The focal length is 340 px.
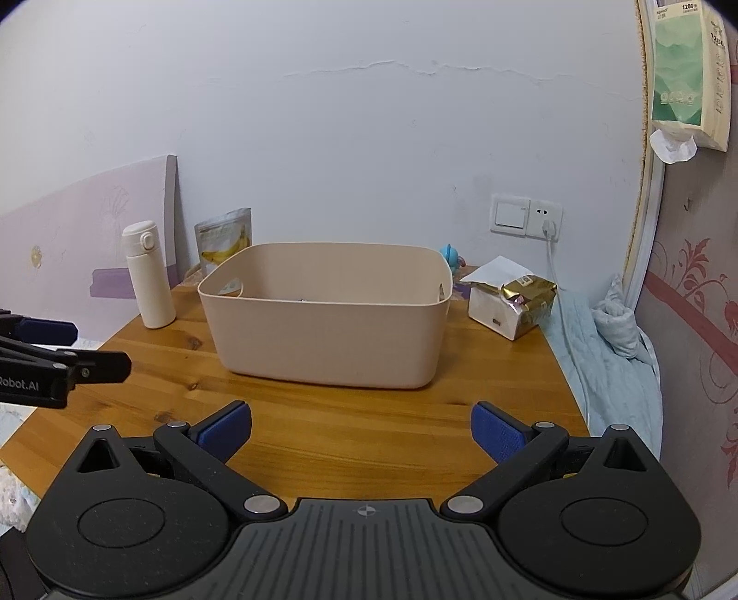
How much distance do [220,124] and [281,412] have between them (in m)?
0.710

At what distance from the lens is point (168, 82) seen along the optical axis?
620 mm

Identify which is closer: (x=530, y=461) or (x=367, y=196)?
(x=530, y=461)

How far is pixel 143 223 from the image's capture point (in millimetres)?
455

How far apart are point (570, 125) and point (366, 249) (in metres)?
0.568

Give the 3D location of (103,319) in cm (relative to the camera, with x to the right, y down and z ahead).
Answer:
(-83.9, -1.9, 86.4)

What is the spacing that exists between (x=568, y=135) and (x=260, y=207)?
74.7cm

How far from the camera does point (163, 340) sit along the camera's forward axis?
488 millimetres

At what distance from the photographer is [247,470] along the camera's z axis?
0.965ft

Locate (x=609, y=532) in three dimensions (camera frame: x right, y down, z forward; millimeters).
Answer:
(43, 36, 41)

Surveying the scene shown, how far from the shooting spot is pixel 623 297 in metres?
0.712

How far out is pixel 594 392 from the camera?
1.484ft

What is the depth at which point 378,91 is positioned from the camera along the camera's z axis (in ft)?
2.009

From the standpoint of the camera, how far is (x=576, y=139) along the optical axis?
58.6 centimetres

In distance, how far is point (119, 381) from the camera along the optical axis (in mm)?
167

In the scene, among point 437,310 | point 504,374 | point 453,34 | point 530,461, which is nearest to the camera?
point 530,461

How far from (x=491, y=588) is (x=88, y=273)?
1206 mm

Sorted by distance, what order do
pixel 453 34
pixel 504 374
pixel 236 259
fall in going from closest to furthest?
pixel 504 374, pixel 236 259, pixel 453 34

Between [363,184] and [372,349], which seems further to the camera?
[363,184]

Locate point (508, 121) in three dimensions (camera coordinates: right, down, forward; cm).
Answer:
(30.7, -43.8, 60.0)

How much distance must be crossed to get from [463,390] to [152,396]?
0.393 meters

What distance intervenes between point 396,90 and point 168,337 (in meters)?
0.655

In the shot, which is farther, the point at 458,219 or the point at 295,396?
the point at 458,219
